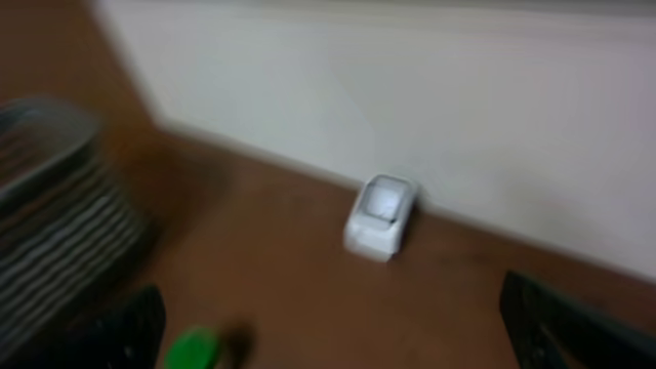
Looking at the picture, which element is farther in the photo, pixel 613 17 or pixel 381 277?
pixel 381 277

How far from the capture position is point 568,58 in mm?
377

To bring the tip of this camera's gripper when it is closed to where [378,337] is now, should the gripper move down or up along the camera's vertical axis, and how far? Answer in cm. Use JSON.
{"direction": "down", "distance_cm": 19.9}

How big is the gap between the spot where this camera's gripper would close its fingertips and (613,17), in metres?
0.43

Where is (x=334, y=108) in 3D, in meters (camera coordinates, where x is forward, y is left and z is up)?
(0.626, -0.018, 0.141)

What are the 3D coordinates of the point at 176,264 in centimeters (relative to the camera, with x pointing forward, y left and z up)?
(64.6, 28.9, -15.9)

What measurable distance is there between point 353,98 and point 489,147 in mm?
237

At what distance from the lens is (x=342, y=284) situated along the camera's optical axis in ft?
1.87

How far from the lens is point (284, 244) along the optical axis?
0.65 metres

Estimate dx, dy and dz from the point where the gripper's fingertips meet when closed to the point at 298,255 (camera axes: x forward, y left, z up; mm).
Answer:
(530, 49, -101)

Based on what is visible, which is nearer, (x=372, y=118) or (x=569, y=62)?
(x=569, y=62)

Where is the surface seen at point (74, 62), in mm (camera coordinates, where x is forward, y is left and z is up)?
(773, 589, 285)

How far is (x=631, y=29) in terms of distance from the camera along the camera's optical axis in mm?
336

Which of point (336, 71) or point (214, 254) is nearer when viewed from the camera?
point (336, 71)

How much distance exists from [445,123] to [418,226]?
8.36 inches

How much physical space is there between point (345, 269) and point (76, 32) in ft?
2.64

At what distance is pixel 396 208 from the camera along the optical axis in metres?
0.58

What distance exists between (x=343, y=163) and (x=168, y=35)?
19.87 inches

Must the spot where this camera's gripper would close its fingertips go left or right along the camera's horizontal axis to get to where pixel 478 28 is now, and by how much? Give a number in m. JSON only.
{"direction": "right", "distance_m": 0.190}

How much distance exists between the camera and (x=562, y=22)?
362 millimetres

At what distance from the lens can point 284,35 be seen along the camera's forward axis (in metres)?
0.58

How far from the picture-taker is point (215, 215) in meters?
0.72

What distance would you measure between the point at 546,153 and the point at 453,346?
0.30 metres

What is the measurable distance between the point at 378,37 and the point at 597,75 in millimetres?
273

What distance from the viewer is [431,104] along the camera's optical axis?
508 mm

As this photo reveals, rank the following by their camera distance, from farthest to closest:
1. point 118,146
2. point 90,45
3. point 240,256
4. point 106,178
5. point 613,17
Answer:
point 118,146
point 90,45
point 240,256
point 106,178
point 613,17

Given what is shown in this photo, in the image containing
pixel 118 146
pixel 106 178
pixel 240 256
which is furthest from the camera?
pixel 118 146
